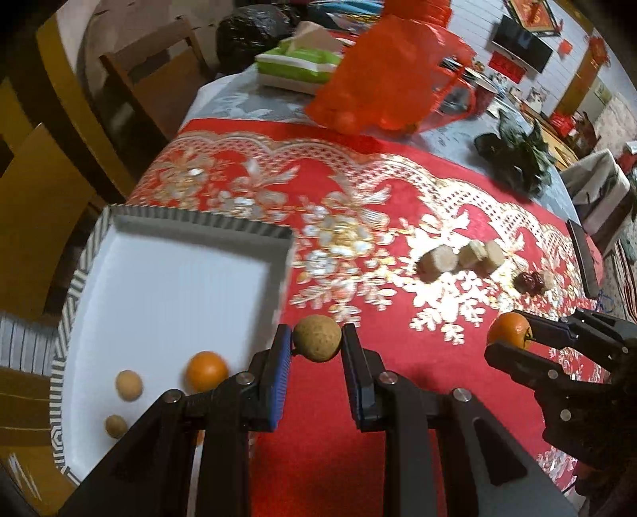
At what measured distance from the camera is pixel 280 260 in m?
0.210

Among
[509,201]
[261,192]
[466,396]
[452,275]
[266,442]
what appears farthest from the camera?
[509,201]

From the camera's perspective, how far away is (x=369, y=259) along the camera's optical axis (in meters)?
0.223

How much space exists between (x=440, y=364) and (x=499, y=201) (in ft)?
0.845

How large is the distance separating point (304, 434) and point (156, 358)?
0.141 meters

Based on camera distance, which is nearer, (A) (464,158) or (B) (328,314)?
(B) (328,314)

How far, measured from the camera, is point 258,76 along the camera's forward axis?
0.336 meters

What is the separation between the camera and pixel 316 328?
0.111 m

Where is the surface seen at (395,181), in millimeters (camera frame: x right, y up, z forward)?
(92, 101, 264)

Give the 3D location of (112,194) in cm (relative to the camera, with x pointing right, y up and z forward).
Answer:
(-63.9, 23.0, 54.0)

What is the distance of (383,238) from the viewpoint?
0.232 m

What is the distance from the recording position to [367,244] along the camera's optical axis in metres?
0.228

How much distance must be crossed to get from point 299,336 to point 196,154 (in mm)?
284

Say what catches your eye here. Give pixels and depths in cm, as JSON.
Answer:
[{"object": "red-and-gold cloth", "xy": [358, 191], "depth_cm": 25.5}]

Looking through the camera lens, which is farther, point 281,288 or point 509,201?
point 509,201

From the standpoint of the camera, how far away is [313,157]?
270 millimetres

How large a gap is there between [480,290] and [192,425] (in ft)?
0.875

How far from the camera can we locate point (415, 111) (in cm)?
22.0
